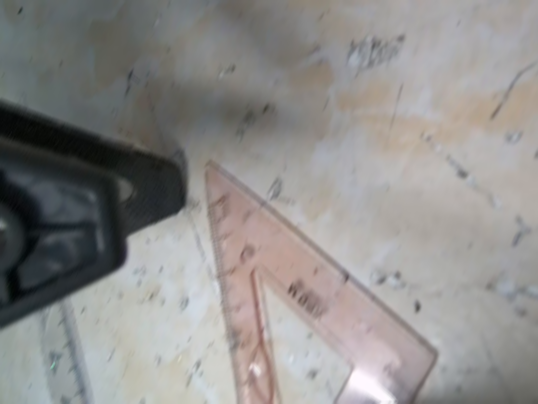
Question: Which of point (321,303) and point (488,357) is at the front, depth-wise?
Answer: point (488,357)

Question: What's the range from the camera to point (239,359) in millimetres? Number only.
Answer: 121

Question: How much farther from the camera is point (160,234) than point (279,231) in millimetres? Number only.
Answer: 37

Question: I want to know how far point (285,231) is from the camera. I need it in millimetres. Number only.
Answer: 112

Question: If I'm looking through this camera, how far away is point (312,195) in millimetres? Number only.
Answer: 107

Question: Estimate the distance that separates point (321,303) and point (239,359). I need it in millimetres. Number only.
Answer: 35

